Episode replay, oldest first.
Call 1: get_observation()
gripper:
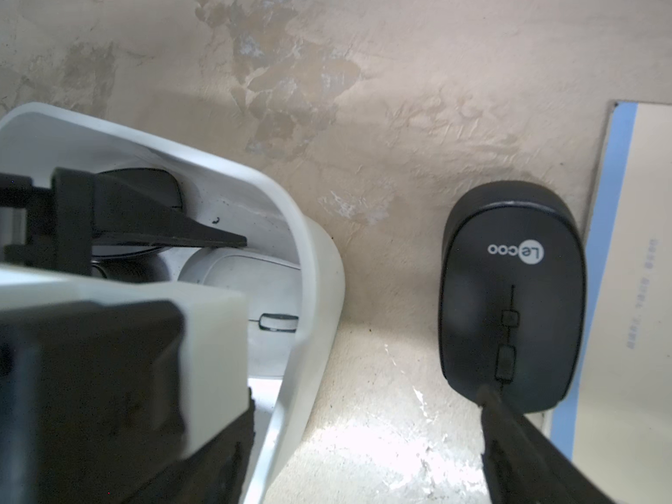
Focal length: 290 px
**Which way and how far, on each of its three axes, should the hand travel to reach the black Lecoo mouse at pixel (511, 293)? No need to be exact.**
About 6 cm right, 2 cm up and 4 cm forward.

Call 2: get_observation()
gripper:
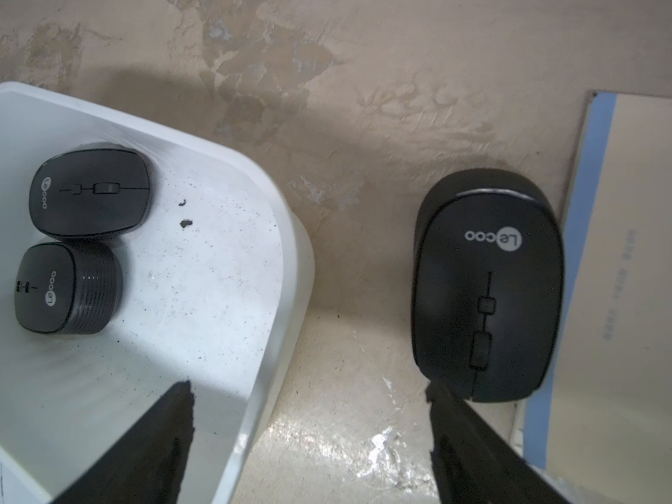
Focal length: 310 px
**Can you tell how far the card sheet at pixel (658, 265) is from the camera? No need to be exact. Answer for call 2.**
It's roughly 13 cm from the lens.

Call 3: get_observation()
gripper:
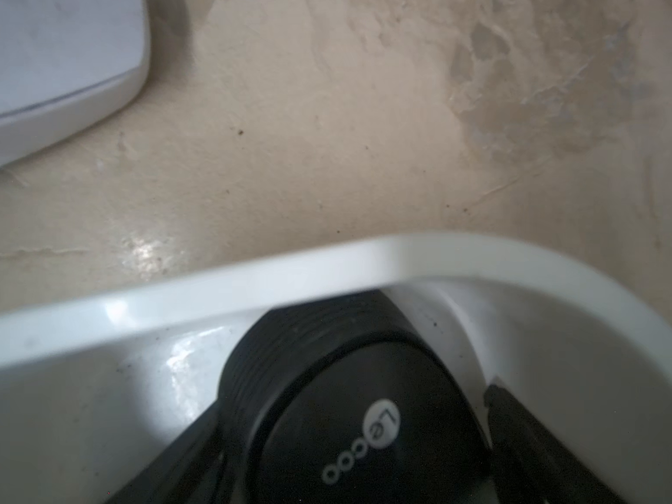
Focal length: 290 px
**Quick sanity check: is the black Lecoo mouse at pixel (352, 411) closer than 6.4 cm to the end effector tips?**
Yes.

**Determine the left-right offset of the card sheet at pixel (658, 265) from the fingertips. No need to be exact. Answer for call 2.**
Roughly 15 cm right for the card sheet at pixel (658, 265).

